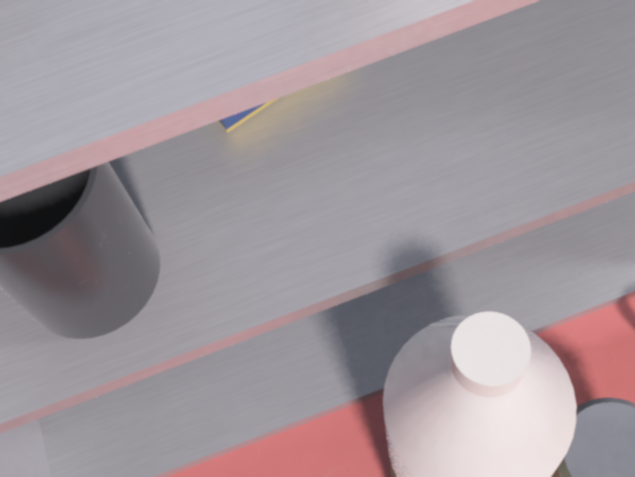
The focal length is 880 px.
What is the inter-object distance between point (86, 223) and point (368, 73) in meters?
0.213

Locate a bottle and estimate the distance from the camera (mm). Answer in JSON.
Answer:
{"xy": [477, 401], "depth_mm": 358}

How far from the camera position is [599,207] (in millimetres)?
692

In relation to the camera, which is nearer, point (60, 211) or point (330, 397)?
point (60, 211)

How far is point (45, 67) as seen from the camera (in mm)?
302

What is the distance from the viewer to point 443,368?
371 millimetres

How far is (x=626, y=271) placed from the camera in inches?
26.28

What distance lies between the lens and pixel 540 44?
0.525 metres

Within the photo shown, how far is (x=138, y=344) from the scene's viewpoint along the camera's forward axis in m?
0.467

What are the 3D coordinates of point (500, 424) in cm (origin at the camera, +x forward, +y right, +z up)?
(36.7, 7.5, -7.6)

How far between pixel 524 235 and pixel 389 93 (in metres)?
0.221

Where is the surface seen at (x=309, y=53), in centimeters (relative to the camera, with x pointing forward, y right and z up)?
(29.3, -0.3, 6.1)

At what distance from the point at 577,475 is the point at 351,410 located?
0.640 ft

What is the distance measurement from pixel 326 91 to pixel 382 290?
205 mm

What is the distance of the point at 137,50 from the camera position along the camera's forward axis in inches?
11.86

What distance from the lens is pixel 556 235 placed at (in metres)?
0.686

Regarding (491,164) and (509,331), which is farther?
(491,164)
